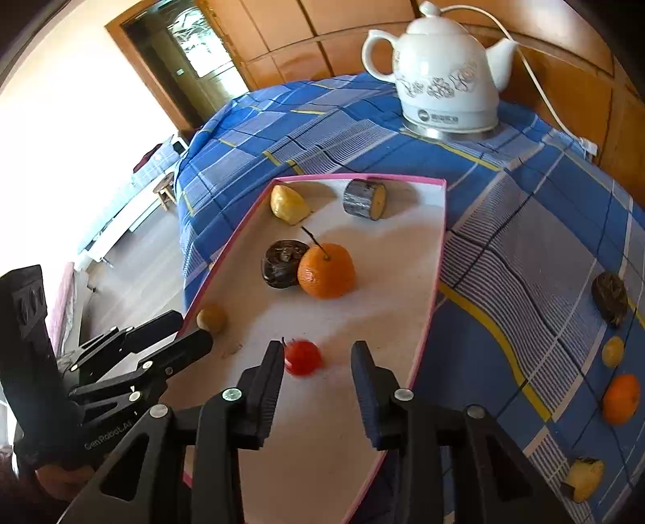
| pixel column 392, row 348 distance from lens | 15.8 cm |
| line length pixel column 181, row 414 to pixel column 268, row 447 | 11.0 cm |
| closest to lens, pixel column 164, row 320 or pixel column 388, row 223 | pixel column 164, row 320 |
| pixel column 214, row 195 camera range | 34.4 cm |
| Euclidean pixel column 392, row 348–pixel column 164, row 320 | 17.7 cm |
